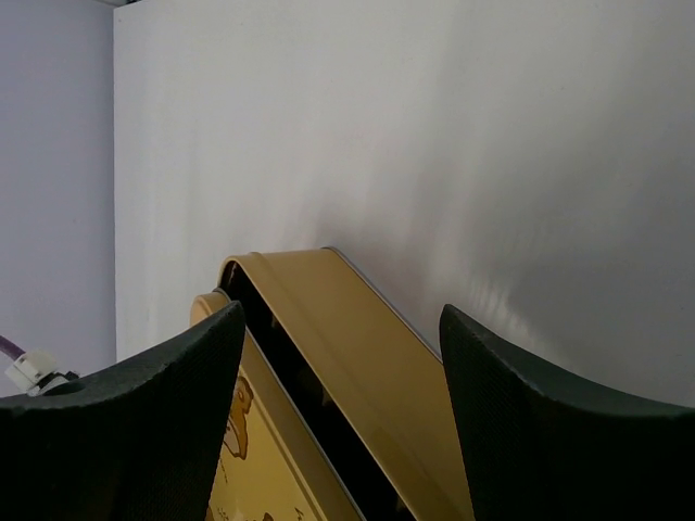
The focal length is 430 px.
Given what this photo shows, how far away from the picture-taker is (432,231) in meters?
0.177

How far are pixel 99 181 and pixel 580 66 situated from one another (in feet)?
2.347

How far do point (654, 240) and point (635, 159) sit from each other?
0.024 m

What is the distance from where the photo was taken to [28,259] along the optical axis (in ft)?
2.122

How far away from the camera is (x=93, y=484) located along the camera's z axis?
0.063 m

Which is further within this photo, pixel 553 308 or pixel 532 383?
pixel 553 308

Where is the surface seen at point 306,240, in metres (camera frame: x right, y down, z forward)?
(-0.025, -0.012, 0.251)

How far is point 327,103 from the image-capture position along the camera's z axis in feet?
0.741

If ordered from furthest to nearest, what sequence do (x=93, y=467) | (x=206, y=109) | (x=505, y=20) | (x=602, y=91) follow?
1. (x=206, y=109)
2. (x=505, y=20)
3. (x=602, y=91)
4. (x=93, y=467)

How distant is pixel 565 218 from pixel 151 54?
48.6 cm

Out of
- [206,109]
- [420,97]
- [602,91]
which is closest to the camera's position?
[602,91]

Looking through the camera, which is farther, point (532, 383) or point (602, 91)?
point (602, 91)

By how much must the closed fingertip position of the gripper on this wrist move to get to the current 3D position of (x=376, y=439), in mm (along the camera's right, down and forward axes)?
(12, 39, -14)

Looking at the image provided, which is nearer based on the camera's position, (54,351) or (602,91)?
(602,91)

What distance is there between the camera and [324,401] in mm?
152

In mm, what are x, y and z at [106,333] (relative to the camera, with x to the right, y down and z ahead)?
(-438, 133, 763)

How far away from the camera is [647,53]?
11.5cm

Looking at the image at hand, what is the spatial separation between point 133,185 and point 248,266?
18.10 inches

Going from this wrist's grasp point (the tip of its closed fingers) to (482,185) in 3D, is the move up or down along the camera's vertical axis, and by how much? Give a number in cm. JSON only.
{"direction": "up", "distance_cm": 4.6}

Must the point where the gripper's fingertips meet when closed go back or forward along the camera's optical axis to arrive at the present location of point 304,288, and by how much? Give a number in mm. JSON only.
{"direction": "forward", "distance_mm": 39}

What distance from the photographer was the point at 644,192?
11.8cm

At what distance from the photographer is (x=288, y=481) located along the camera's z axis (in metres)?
0.146

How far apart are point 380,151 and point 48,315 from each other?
72.4 cm

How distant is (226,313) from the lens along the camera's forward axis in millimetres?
129

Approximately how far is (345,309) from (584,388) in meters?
0.117

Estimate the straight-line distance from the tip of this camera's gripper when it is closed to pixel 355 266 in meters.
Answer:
0.070

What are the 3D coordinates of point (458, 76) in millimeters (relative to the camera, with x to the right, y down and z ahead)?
(42, -70, 162)
